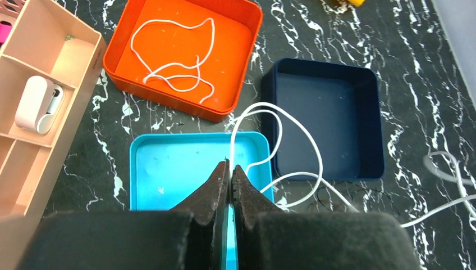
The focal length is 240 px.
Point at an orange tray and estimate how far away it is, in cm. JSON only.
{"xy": [167, 44], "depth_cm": 38.4}
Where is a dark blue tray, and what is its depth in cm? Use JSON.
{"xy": [326, 92], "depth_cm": 43.6}
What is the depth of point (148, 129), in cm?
36.1
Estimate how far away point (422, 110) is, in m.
0.483
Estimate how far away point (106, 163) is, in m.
0.341
